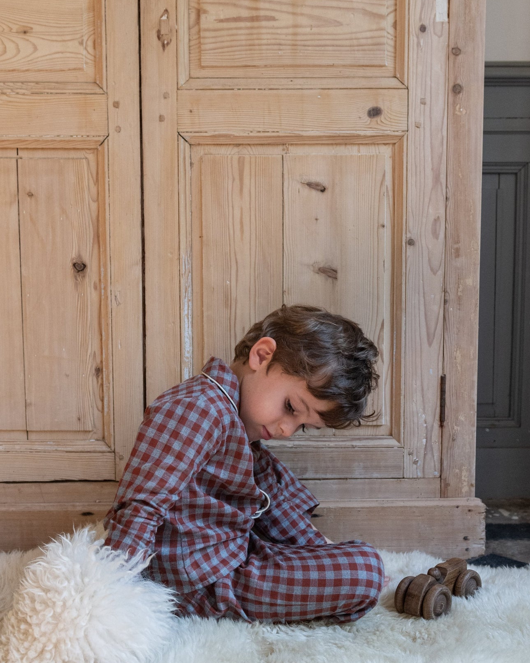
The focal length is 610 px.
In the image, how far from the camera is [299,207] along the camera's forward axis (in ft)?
4.50

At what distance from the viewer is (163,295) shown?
4.53ft

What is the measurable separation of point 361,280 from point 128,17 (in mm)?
756

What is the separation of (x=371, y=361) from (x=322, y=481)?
396mm

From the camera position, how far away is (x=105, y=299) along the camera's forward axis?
138cm

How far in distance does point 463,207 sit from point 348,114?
1.07 ft

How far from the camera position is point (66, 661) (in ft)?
2.71

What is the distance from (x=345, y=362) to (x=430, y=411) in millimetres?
400

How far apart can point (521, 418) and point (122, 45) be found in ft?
4.88

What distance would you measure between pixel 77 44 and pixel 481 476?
1.59m

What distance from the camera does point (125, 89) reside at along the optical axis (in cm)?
136

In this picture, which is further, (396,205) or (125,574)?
(396,205)

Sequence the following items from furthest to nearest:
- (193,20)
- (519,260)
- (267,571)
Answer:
(519,260)
(193,20)
(267,571)

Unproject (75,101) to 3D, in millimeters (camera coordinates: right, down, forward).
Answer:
(-416, -503, 1361)

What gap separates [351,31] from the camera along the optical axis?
1.34m

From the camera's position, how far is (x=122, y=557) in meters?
0.91

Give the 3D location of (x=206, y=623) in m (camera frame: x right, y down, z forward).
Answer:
(-0.10, 0.49, 1.02)

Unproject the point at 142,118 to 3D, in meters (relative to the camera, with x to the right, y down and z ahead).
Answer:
(-0.27, -0.47, 1.36)

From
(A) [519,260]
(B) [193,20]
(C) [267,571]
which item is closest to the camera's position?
(C) [267,571]

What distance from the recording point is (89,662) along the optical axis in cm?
83

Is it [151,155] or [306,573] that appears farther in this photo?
[151,155]

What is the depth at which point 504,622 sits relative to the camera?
1039 millimetres

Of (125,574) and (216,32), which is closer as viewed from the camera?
(125,574)
